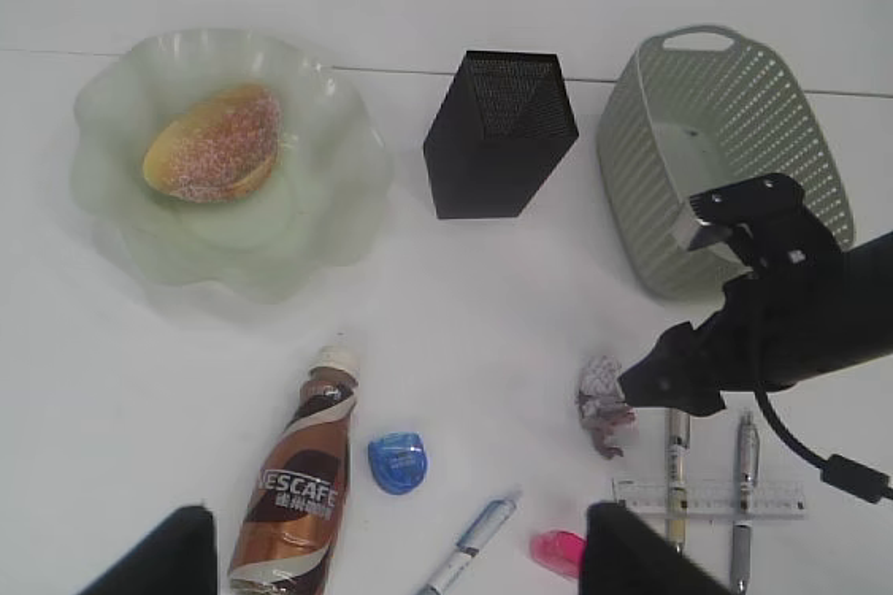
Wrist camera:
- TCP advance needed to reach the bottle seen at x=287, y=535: 27.8 cm
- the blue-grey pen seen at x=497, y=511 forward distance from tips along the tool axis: 36.0 cm
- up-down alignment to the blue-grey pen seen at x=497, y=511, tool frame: 22.0 cm down
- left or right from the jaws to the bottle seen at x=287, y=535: left
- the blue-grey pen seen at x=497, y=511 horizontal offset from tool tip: 7.1 cm right
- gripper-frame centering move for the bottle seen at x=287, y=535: 6.1 cm left, 18.4 cm down
